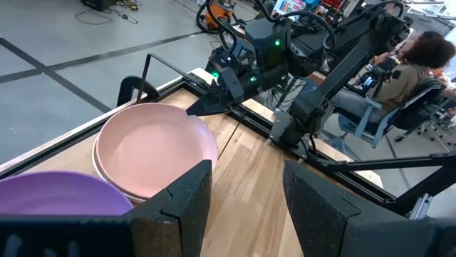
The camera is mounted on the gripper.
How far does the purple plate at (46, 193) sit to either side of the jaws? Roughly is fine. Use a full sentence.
The TCP must translate sideways to align with the purple plate at (46, 193), by 0.23 metres left.
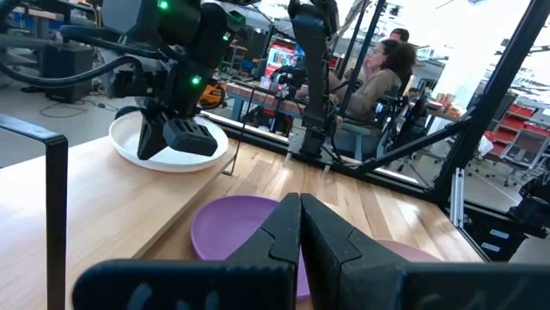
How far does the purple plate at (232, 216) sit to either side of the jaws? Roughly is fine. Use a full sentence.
The TCP must translate sideways to align with the purple plate at (232, 216), by 0.08 metres left.
